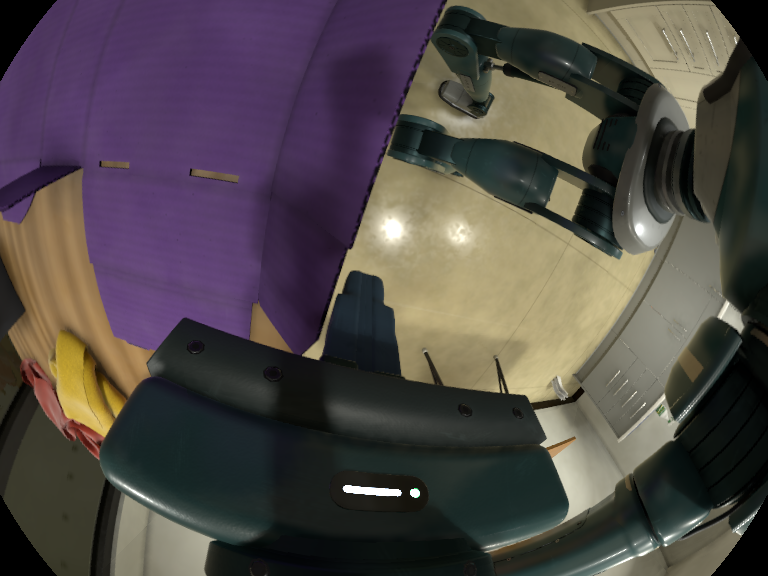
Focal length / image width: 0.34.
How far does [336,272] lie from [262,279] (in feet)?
0.264

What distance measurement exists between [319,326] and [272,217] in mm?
70

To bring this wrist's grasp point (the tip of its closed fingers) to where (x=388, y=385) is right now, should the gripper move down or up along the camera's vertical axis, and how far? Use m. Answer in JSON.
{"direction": "down", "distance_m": 0.025}

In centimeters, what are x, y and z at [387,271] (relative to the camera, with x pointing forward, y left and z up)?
(111.0, -1.5, 7.0)

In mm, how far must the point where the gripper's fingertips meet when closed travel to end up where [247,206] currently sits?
86

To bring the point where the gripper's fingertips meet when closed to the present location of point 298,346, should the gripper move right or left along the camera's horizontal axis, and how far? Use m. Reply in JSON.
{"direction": "left", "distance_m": 0.036}

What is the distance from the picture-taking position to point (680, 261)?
1188 mm

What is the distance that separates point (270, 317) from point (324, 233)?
0.276 feet

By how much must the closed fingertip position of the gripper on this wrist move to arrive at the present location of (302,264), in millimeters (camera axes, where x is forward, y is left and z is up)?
(-29, 27, 11)

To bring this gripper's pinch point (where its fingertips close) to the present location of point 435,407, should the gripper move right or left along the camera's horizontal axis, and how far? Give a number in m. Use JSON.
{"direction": "right", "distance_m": 0.026}

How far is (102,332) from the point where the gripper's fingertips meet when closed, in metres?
0.285

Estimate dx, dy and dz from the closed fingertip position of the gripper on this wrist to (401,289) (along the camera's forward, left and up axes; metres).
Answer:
(1.019, -0.091, -0.007)

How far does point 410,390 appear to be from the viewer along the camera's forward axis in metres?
0.065

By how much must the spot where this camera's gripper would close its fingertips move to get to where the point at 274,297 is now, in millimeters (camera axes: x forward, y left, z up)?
(-1, 54, -6)

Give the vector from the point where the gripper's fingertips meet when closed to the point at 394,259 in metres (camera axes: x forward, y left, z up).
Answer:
(0.933, -0.056, 0.118)

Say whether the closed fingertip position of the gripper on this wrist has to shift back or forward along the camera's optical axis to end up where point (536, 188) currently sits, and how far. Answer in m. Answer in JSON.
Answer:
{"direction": "forward", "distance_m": 0.203}

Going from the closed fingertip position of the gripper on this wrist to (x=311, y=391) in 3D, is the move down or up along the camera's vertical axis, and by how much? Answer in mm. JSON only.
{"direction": "down", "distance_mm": 23}

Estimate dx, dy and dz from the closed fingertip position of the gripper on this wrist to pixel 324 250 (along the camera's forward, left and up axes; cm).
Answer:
(-4.3, 1.3, 1.6)

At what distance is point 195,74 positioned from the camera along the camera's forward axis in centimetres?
8.7

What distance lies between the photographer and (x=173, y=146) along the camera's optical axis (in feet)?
0.349
